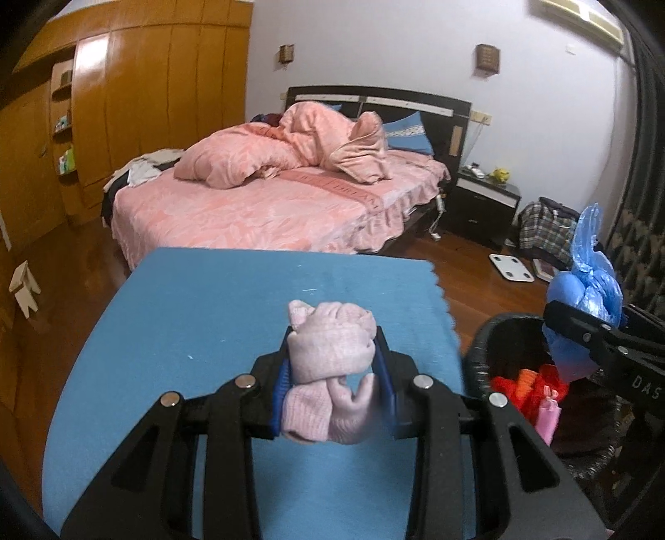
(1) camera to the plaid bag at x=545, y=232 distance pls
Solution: Approximately 1.396 metres.
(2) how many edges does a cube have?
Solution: A cube has 12 edges.
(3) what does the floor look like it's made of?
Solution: It looks like brown wood.
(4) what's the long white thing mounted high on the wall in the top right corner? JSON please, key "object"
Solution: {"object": "air conditioner"}
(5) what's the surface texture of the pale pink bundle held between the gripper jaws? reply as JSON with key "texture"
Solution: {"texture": "ribbed knit"}
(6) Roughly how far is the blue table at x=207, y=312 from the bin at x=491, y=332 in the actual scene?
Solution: 0.432 metres
